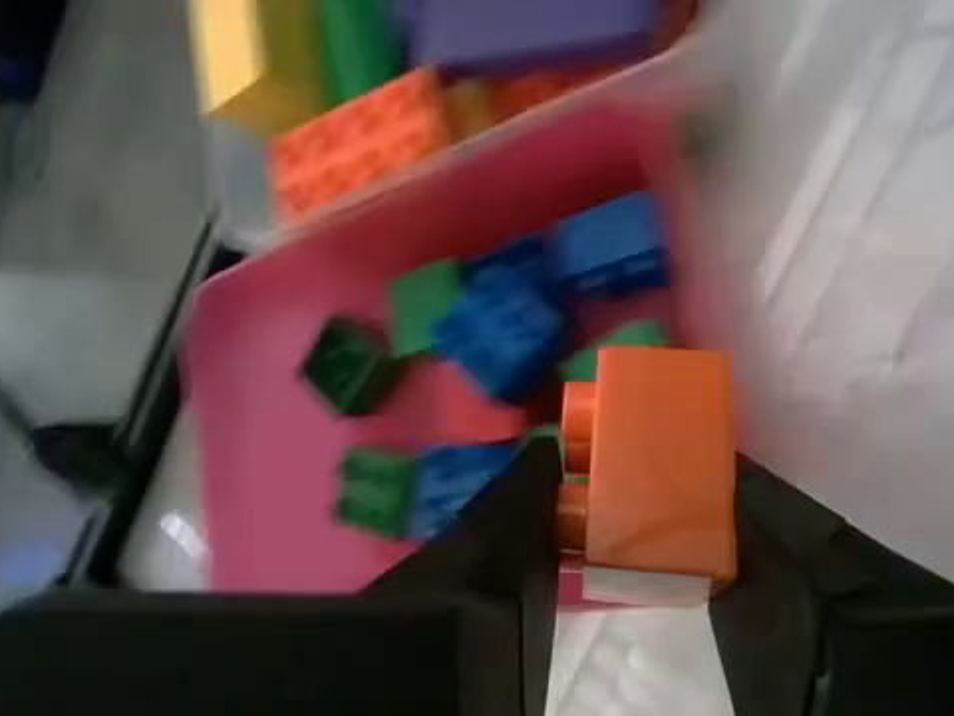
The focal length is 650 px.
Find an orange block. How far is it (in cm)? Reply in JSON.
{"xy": [656, 458], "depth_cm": 8.4}
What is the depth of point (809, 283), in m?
0.204
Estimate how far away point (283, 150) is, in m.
0.216
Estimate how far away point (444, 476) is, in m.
0.208
